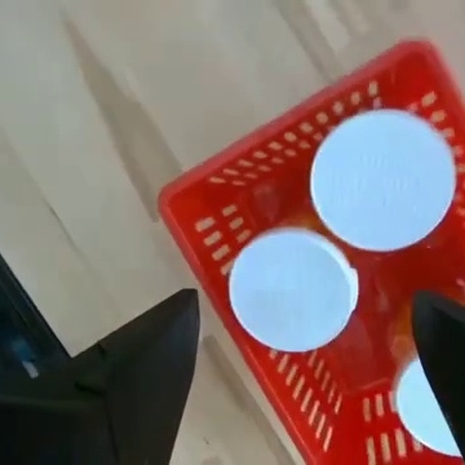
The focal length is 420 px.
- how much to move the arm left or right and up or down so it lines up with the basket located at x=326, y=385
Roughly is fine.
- Correction is 2 cm to the right and 9 cm down.
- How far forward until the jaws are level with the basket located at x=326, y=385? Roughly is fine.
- 8 cm or so.
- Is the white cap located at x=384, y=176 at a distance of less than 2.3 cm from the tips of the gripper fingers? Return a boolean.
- false
